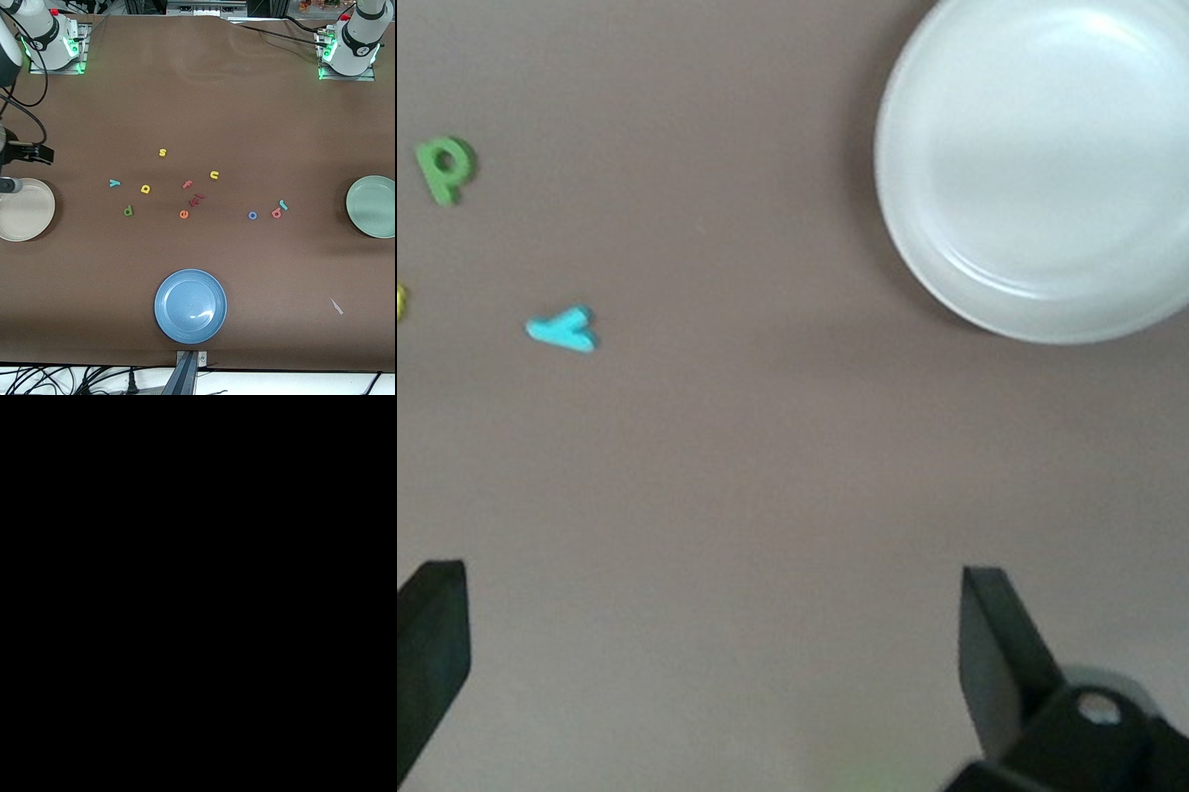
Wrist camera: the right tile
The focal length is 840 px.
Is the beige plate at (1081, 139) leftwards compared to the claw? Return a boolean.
False
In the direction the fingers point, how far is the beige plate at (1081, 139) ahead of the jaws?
Approximately 269 millimetres.
